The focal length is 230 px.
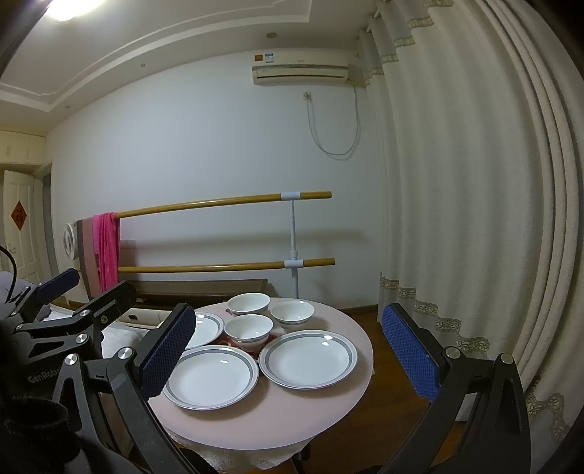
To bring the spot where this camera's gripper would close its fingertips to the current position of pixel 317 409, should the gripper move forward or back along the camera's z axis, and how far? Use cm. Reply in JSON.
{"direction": "forward", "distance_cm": 16.8}

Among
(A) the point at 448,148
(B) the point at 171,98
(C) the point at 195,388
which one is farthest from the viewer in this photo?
(B) the point at 171,98

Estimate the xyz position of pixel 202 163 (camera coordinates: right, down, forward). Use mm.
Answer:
(-717, -629, 1708)

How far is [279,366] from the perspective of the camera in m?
0.419

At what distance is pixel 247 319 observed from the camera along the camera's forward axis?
1.766 ft

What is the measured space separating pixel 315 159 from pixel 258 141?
0.487 meters

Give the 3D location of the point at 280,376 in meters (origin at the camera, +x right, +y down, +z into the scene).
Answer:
(-0.016, 0.273, 0.391)

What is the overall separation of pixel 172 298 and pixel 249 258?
2.332 ft

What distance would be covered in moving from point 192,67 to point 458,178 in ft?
7.594

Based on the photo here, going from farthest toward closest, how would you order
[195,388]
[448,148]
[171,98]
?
[171,98], [448,148], [195,388]

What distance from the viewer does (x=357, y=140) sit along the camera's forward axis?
1.706 metres

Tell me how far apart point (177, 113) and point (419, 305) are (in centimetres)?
238.1

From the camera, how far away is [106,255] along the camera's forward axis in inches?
57.32

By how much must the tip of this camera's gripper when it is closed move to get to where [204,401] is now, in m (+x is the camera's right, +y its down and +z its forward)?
(-0.152, 0.258, 0.182)

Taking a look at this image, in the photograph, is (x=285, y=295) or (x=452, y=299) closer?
(x=452, y=299)

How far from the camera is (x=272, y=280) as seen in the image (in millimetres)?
1850

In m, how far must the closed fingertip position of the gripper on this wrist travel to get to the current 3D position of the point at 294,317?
0.495

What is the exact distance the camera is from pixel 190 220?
1766 millimetres

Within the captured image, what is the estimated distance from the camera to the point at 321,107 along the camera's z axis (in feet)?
5.455

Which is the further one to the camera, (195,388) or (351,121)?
(351,121)

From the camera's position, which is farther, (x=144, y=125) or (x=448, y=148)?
(x=144, y=125)

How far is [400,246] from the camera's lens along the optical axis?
1405 mm

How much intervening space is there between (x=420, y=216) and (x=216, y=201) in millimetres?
1288

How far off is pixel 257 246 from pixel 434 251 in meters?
1.291

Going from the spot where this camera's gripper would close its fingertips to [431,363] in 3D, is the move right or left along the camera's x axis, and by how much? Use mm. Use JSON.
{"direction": "right", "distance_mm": 49}

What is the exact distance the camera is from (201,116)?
5.405ft

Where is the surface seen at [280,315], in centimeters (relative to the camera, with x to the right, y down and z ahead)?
(-2.1, 20.3, 57.9)
